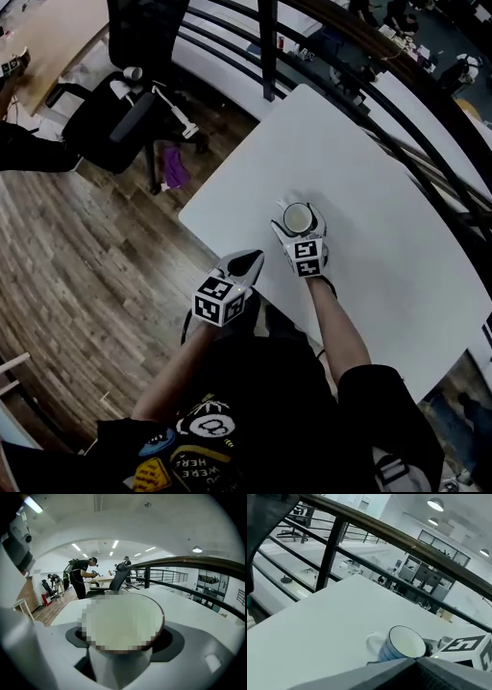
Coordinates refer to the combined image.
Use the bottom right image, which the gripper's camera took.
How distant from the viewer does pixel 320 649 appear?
0.275m

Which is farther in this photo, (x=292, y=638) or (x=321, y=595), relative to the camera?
(x=321, y=595)

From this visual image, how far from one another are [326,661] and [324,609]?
150 millimetres

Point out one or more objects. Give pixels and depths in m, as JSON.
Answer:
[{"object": "cup", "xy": [399, 641], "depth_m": 0.251}]

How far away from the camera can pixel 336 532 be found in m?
0.784

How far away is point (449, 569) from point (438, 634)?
329 millimetres

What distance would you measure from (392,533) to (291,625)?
22.29 inches

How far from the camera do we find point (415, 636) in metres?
0.258

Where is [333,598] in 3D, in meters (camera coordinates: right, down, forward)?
(-0.109, 0.019, 0.430)

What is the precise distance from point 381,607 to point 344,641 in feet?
0.679

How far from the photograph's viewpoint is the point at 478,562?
544.5cm

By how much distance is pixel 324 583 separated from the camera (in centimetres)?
94.3

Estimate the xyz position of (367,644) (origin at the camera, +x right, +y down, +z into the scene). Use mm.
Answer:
(-8, 125, 324)

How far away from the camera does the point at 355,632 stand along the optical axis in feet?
1.134

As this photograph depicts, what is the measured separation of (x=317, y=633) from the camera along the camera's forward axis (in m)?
0.305

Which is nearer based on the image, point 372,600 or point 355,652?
point 355,652

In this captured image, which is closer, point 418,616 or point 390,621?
point 390,621

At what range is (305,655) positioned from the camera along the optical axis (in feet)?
0.827
